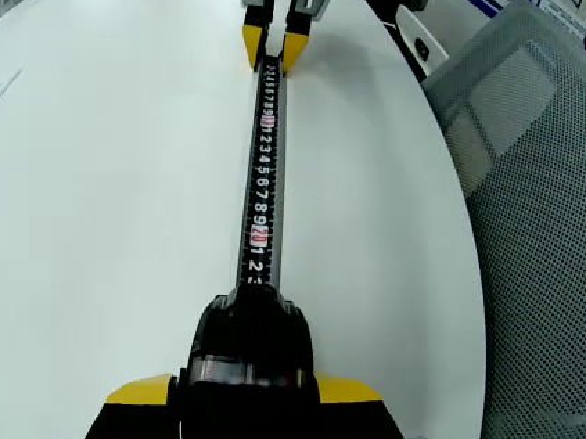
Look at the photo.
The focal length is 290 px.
the spot at pixel (46, 371) depth from viewpoint: 123 mm
the spot at pixel (345, 151) distance to camera: 240 mm
closer: the spot at pixel (100, 40) or the spot at pixel (291, 10): The spot at pixel (291, 10)
